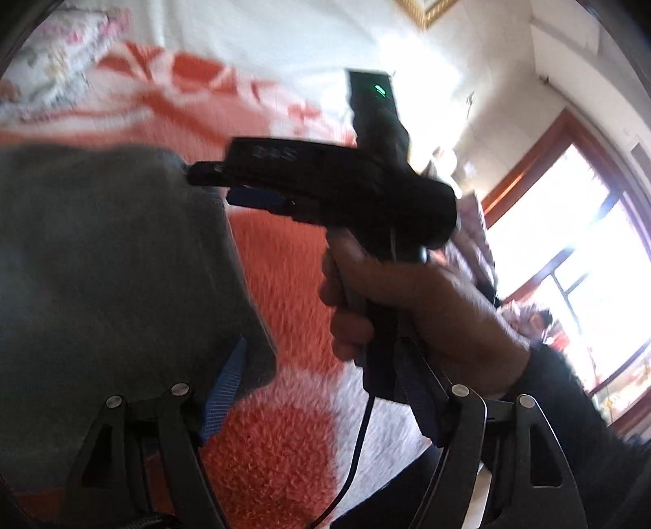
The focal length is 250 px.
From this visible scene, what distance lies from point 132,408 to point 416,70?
52.29 inches

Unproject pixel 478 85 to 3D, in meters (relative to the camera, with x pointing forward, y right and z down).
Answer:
(1.244, 1.223, -1.456)

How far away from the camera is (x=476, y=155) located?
1.790m

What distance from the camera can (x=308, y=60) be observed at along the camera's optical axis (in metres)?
0.498

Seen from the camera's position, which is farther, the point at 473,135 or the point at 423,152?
the point at 473,135

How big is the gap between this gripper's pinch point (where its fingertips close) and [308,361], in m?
0.067

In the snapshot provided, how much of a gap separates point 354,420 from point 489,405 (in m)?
0.131

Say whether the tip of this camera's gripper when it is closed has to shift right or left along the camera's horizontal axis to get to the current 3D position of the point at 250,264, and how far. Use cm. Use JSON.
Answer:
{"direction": "left", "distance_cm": 6.1}

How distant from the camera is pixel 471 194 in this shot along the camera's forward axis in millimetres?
1106

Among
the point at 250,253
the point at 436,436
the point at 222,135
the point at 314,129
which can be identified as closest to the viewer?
the point at 436,436

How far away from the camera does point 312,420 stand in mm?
156

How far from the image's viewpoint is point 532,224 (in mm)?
1701

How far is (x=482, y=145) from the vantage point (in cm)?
170.5

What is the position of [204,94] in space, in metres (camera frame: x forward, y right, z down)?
(0.361, -0.230, -0.350)

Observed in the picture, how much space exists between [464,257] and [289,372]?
1.147m

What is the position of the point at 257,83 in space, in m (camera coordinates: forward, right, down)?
(0.474, -0.157, -0.465)

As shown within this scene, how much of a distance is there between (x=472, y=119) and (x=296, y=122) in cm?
199.0

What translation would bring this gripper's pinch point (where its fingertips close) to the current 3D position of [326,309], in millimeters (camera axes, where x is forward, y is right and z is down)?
(100, 5, 0)

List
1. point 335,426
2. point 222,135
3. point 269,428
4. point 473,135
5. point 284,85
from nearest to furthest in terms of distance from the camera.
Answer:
point 269,428 < point 335,426 < point 222,135 < point 284,85 < point 473,135

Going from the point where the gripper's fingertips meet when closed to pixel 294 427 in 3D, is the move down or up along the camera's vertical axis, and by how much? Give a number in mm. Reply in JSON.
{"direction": "down", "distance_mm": 70}

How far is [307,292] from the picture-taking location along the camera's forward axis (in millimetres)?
230

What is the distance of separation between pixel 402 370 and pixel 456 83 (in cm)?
182.2

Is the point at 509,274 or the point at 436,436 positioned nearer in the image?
the point at 436,436

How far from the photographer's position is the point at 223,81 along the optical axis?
41.6cm

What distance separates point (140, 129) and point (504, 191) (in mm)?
2596

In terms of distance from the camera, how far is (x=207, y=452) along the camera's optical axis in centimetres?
10.5

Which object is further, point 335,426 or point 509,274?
point 509,274
